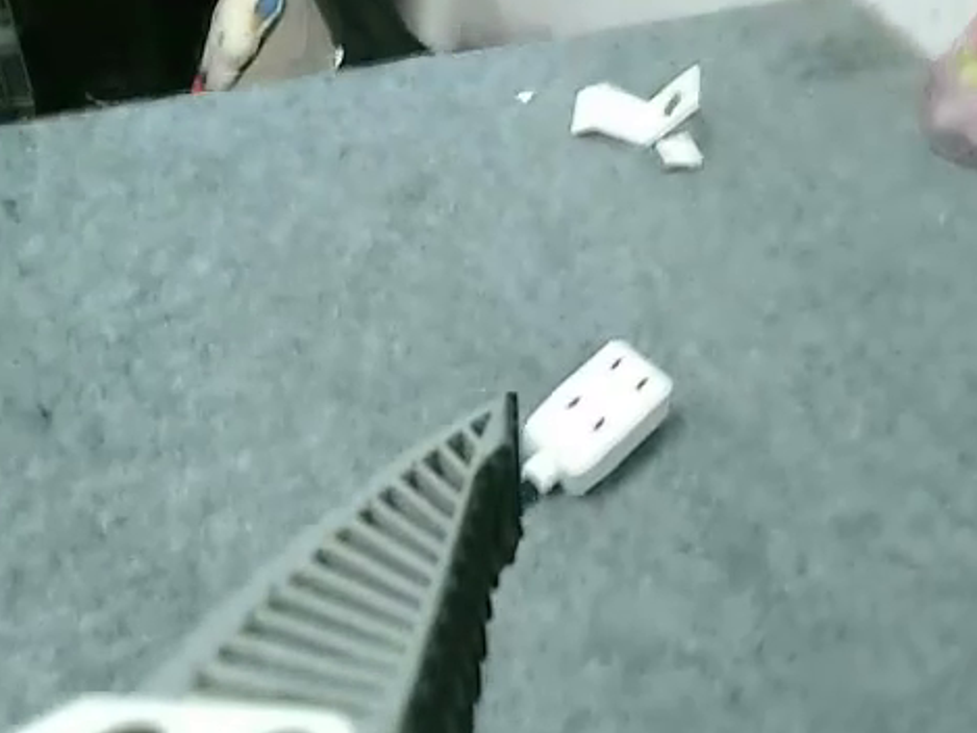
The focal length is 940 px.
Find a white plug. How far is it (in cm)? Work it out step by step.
Pixel: (588, 425)
Edges: (531, 480), (653, 364)
Size in pixels = √((653 − 531)² + (480 − 364)²) = 168 px
True size ≈ 5.9 cm
Distance = focal length × true size ÷ size in pixels = 940 × 5.9 ÷ 168 = 33.0 cm
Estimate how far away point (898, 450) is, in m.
0.354
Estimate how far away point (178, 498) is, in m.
0.293
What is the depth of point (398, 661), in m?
0.082
